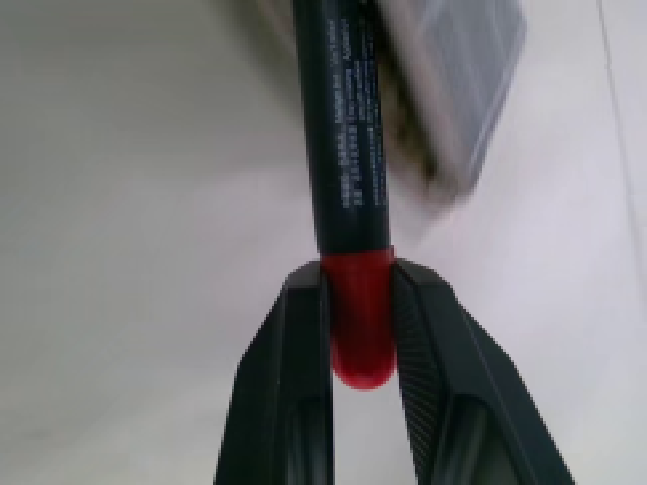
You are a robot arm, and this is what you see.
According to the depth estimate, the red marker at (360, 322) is 8.9 centimetres from the camera.
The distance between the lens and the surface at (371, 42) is 8.4 centimetres.
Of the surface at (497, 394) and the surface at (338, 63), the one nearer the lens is the surface at (497, 394).
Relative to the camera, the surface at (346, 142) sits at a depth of 8.3 centimetres.
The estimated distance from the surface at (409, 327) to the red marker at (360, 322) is 1.6 centimetres.
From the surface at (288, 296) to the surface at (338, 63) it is 4.8 centimetres.
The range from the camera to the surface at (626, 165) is 26.2 centimetres.
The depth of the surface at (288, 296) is 7.4 centimetres.
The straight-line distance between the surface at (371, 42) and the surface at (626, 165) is 26.3 centimetres.
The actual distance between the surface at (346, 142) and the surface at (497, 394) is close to 5.4 centimetres.
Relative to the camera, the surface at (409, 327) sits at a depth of 7.5 centimetres.
